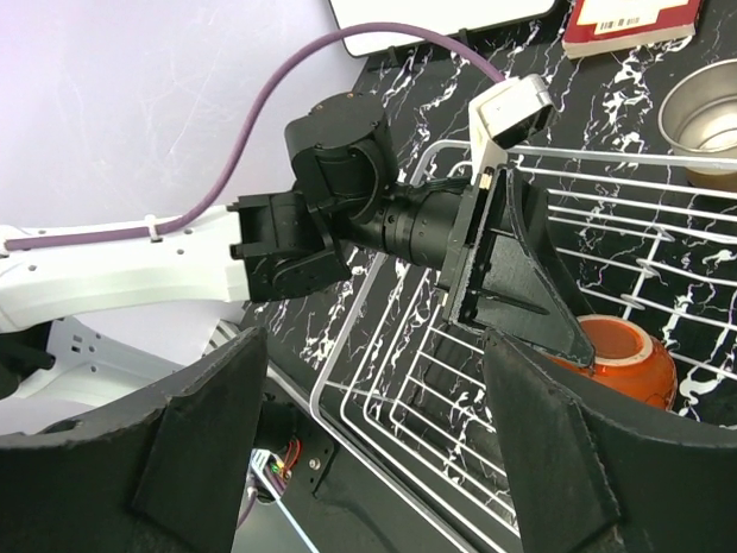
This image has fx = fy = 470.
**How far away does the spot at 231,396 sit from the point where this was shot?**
About 11.4 centimetres.

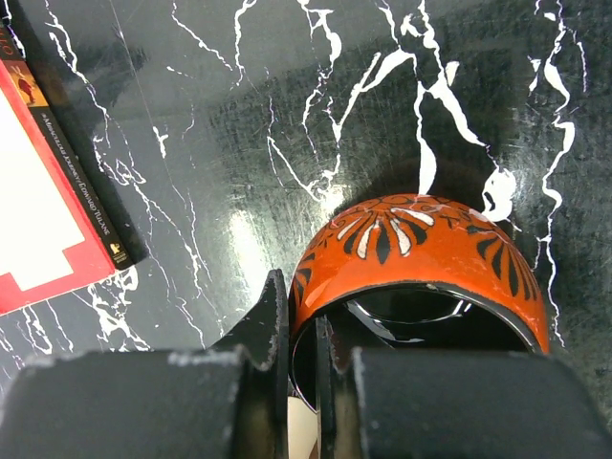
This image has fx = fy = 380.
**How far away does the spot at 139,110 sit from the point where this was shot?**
About 19.0 centimetres.

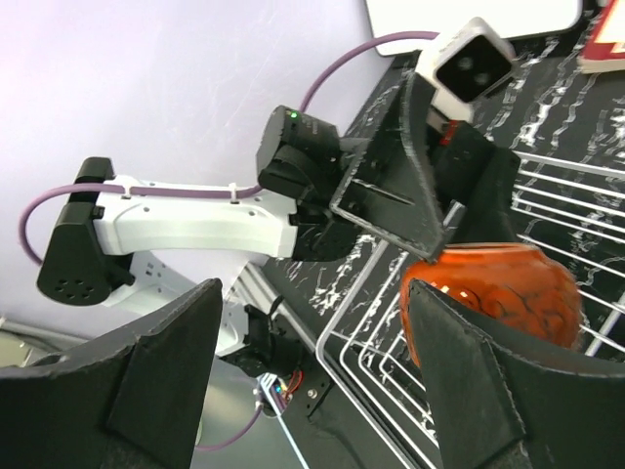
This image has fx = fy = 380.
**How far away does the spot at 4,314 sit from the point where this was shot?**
About 69.9 centimetres.

